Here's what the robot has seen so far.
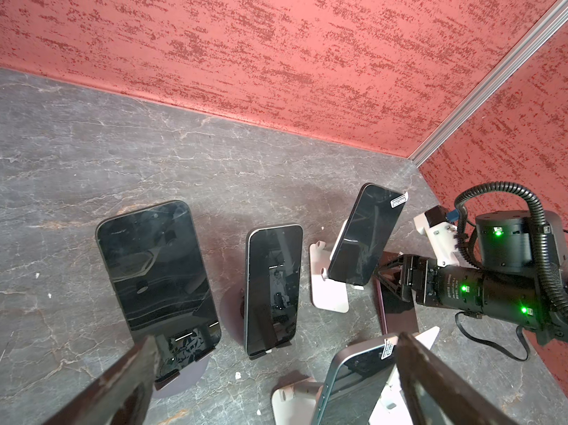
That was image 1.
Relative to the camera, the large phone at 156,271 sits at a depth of 7.9 inches.
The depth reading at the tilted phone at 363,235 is 13.8 inches.
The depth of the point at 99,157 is 15.1 inches.
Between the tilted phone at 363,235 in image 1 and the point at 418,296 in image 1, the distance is 4.6 inches.
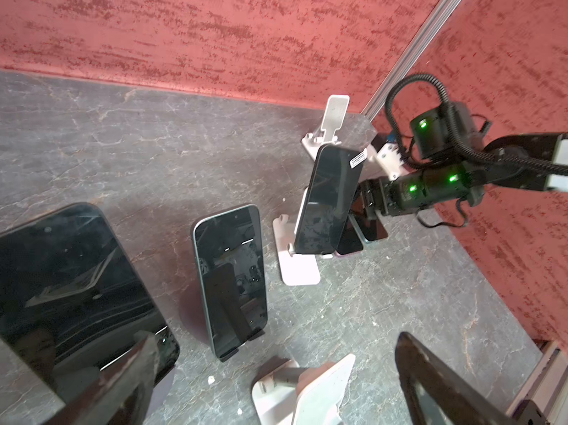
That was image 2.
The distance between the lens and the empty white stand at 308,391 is 7.2 inches.
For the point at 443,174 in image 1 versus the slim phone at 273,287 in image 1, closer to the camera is the slim phone at 273,287 in image 1.
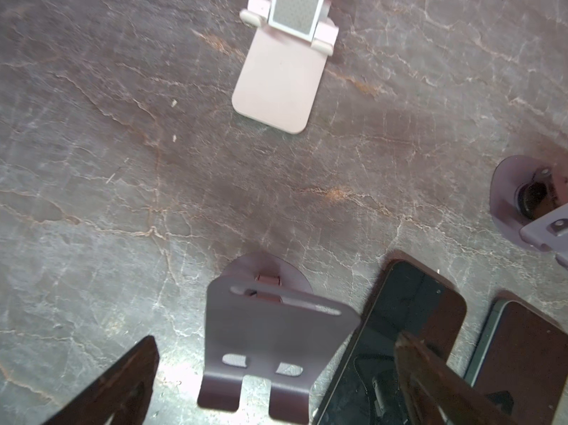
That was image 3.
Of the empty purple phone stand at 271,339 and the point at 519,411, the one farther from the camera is the point at 519,411.
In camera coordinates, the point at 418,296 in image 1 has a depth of 14.0 inches.
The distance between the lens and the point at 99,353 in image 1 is 10.0 inches.
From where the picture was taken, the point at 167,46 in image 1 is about 18.0 inches away.
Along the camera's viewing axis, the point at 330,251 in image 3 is 7.9 inches out.
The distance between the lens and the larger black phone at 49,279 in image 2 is 5.5 inches.
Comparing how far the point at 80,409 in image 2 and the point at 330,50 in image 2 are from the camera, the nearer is the point at 80,409 in image 2.
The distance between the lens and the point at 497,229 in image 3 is 8.8 inches.
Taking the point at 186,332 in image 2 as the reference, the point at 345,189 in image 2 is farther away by 2.0 inches.
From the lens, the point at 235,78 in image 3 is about 8.2 inches away.
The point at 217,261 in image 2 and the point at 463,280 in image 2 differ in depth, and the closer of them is the point at 217,261 in image 2.
